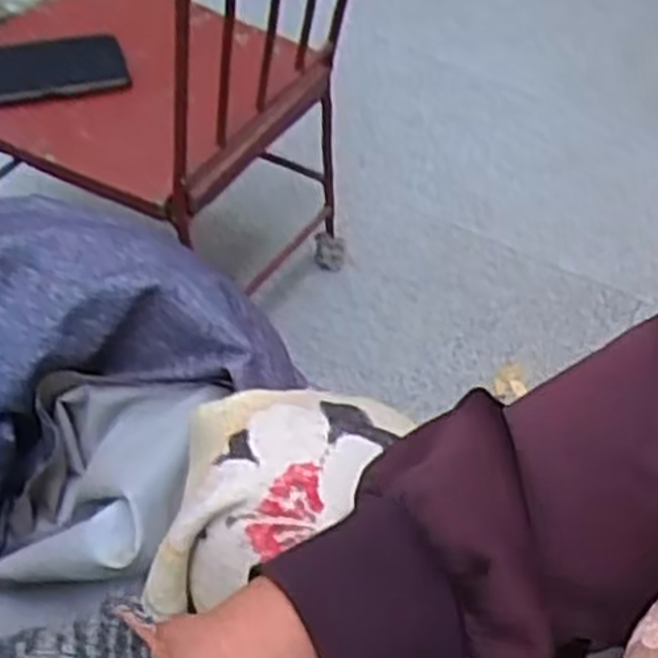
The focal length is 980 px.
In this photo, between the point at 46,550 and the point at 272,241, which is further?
the point at 272,241

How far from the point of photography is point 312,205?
3.989 feet

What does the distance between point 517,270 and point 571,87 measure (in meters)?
0.386

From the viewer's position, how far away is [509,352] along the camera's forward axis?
3.487 ft

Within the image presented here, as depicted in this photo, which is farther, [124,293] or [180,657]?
[124,293]

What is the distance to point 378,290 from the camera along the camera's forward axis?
114.0 centimetres

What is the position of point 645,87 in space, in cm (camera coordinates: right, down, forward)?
(45.0, -34.1, 140.2)

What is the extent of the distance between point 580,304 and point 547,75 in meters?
0.456

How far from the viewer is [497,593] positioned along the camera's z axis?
0.266 meters

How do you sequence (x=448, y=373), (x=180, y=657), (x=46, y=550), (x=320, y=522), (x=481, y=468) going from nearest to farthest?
(x=180, y=657)
(x=481, y=468)
(x=320, y=522)
(x=46, y=550)
(x=448, y=373)

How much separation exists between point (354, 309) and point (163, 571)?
70.8cm

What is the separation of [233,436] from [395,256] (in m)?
0.757

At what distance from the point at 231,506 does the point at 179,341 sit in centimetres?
22.9

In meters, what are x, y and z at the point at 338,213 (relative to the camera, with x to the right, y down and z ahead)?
(0.012, -0.138, 1.191)

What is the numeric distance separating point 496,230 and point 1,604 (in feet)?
2.542

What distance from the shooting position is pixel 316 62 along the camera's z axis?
37.12 inches

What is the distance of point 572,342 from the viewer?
1.075 meters

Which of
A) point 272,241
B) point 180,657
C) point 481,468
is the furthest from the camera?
point 272,241

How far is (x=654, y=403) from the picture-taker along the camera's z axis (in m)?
0.314

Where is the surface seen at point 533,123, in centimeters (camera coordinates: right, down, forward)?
(28.2, -28.2, 136.0)

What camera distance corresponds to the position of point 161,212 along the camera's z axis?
2.722 ft

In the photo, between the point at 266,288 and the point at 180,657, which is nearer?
the point at 180,657

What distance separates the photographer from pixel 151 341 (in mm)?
638
